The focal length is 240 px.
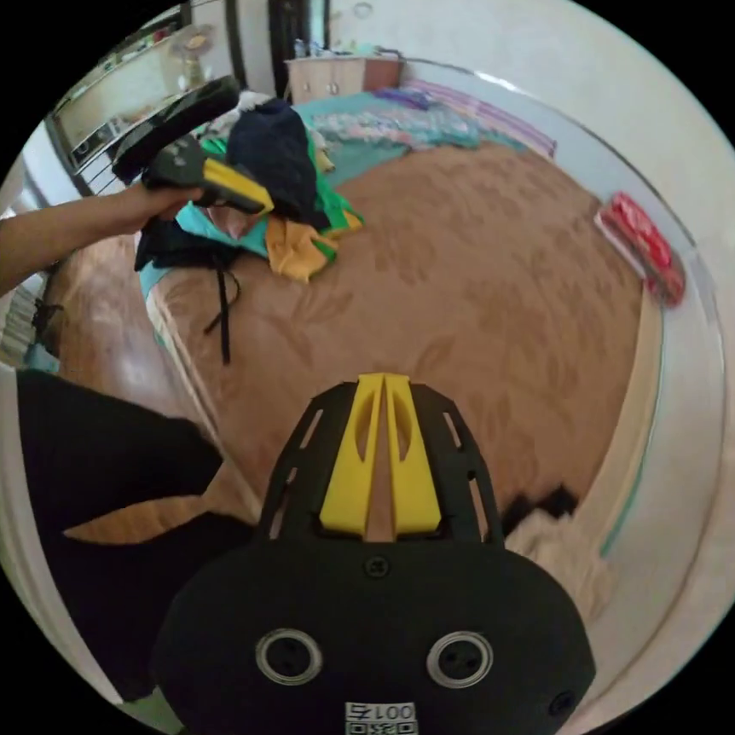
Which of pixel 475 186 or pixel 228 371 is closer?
pixel 228 371

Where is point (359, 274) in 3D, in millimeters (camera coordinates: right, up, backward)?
(-18, 202, -501)

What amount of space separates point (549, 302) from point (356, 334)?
0.50m

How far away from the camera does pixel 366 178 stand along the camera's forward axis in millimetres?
633

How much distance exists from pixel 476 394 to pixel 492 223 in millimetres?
541

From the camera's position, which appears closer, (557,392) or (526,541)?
(526,541)

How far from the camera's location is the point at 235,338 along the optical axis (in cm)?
43.0

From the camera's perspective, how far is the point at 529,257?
0.56m

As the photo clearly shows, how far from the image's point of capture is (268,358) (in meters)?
0.42

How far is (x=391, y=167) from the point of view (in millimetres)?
667

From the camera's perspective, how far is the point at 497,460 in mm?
372

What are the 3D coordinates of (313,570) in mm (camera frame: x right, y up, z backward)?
(-13, -45, -42)

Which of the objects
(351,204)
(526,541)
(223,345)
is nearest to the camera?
(526,541)

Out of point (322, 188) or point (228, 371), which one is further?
point (322, 188)

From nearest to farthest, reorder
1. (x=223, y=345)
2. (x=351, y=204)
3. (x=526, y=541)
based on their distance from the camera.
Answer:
(x=526, y=541) < (x=223, y=345) < (x=351, y=204)

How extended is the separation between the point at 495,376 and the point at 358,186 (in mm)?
658

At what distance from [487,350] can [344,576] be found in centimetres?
48.4

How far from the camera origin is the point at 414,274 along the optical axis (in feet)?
1.66

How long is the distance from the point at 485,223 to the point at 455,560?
31.17 inches

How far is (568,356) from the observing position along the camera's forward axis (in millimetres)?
451

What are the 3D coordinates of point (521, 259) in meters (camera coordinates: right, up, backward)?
(0.421, 0.304, -0.549)

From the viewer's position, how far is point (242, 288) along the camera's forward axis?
47.2cm

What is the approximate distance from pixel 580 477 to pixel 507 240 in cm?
64.2
